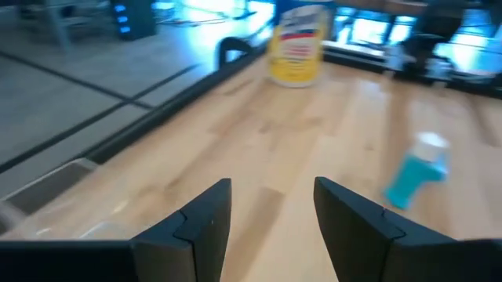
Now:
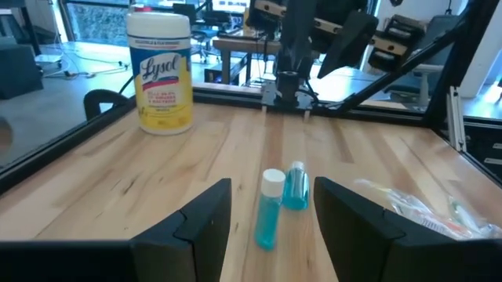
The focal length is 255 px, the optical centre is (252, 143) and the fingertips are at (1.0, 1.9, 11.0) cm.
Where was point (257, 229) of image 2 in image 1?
[393, 189]
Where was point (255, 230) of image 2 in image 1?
[390, 190]
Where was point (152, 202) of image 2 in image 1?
[288, 146]
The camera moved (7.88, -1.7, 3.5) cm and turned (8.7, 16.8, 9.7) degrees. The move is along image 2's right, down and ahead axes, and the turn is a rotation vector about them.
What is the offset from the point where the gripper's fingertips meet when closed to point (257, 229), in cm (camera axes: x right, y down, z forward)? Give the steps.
In image 1: (393, 189)
Lens distortion: small
Corrected for the turn = (393, 189) rotated by (-8.7, -16.8, -9.7) degrees = (318, 206)
Disparity in x = 318 − 257 = 61 px
Pixels from centre = 318 − 252 = 66 px
Depth = (focal length × move right − pixels from centre × move ahead) ÷ disparity = (255 × 7.88 − 66 × 3.5) ÷ 61 = (2009.4 − 231) ÷ 61 = 1778.4 ÷ 61 = 29.2 cm
Right of the camera = (x − centre x) × depth ÷ focal length = (257 − 252) × 29.2 ÷ 255 = 0.6 cm
Down from the camera = (y − centre y) × depth ÷ focal length = (229 − 143) × 29.2 ÷ 255 = 9.8 cm
Offset = (right, down, depth) − fingertips = (0.6, 9.8, 29.2) − (1.0, 1.9, 11.0) = (-0.4, 7.9, 18.2) cm
Would the fingertips close on that exact spot? no
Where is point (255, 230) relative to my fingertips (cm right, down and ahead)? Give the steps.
In image 1: (390, 190)
Lens distortion: small
Corrected for the turn = (390, 190) rotated by (-8.7, -16.8, -9.7) degrees = (316, 208)
Disparity in x = 316 − 255 = 61 px
Pixels from centre = 316 − 252 = 64 px
Depth = (focal length × move right − pixels from centre × move ahead) ÷ disparity = (255 × 7.88 − 64 × 3.5) ÷ 61 = (2009.4 − 224) ÷ 61 = 1785.4 ÷ 61 = 29.3 cm
Right of the camera = (x − centre x) × depth ÷ focal length = (255 − 252) × 29.3 ÷ 255 = 0.3 cm
Down from the camera = (y − centre y) × depth ÷ focal length = (230 − 143) × 29.3 ÷ 255 = 10.0 cm
Offset = (right, down, depth) − fingertips = (0.3, 10.0, 29.3) − (1.0, 1.9, 11.0) = (-0.7, 8.1, 18.3) cm
Would the fingertips close on that exact spot? no
